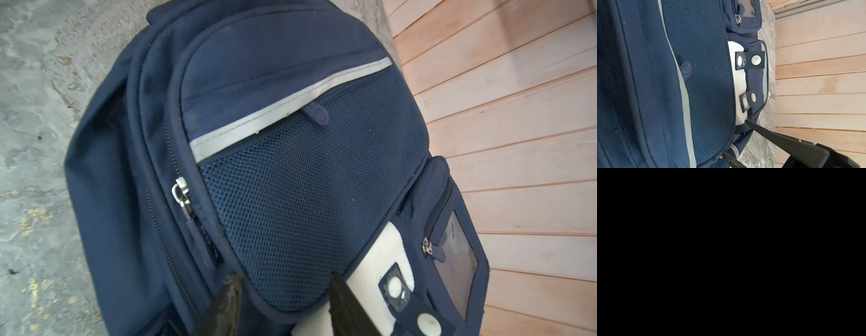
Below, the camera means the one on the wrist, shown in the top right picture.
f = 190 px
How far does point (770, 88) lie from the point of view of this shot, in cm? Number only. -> 75.5
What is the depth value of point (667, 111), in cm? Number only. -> 14.9
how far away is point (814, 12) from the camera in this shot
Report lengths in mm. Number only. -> 862
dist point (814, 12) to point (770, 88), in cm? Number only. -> 34.9
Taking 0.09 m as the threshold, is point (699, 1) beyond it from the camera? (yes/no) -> Yes
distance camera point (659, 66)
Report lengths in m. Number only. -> 0.144
